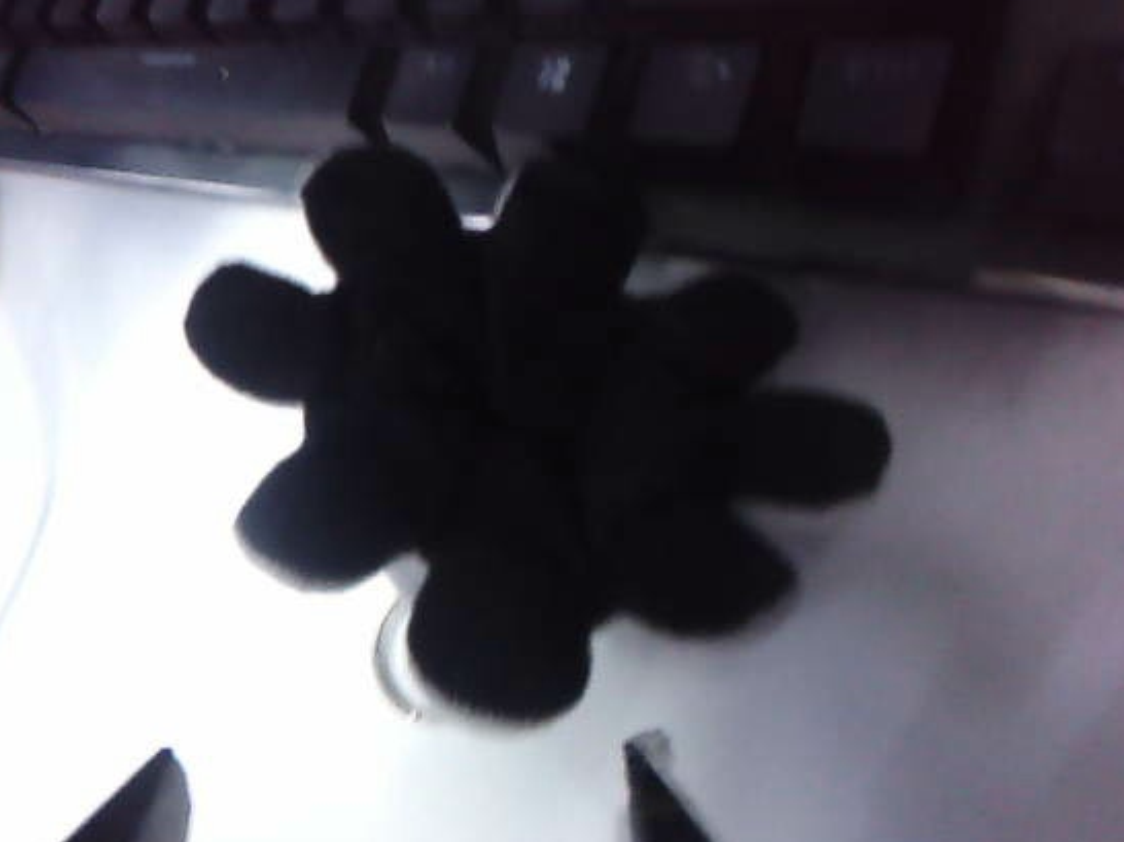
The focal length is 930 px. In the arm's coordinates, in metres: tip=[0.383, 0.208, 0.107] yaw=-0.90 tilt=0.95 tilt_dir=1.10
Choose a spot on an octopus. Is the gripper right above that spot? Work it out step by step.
Octopus: at (517, 435)
Where the gripper would land: (654, 723)
Offset right in the picture ≈ 0.000 m
Offset up in the picture ≈ 0.038 m
Picture right, in the arm's axes = (cos(yaw), sin(yaw)) = (cos(-0.90), sin(-0.90)) = (0.622, -0.783)
Picture up, in the arm's axes = (-sin(yaw), cos(yaw)) = (0.783, 0.622)
Move = offset right × picture right + offset up × picture up = 0.000 × (0.622, -0.783) + 0.038 × (0.783, 0.622) = (0.030, 0.024) m
Goal = tip + move = (0.383, 0.208) + (0.030, 0.024) = (0.413, 0.232) m
Distance to move = √(0.030² + 0.024²) = 0.038 m
Lined up (within 0.02 m)? 0.038 ≥ 0.02, so no
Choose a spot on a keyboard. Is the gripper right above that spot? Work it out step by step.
Keyboard: at (497, 42)
Where the gripper would land: (654, 723)
Offset right in the picture ≈ -0.006 m
Offset up in the picture ≈ 0.104 m
Picture right, in the arm's axes = (cos(yaw), sin(yaw)) = (cos(-0.90), sin(-0.90)) = (0.622, -0.783)
Picture up, in the arm's axes = (-sin(yaw), cos(yaw)) = (0.783, 0.622)
Move = offset right × picture right + offset up × picture up = -0.006 × (0.622, -0.783) + 0.104 × (0.783, 0.622) = (0.078, 0.069) m
Goal = tip + move = (0.383, 0.208) + (0.078, 0.069) = (0.461, 0.277) m
Distance to move = √(0.078² + 0.069²) = 0.104 m
Lined up (within 0.02 m)? 0.104 ≥ 0.02, so no
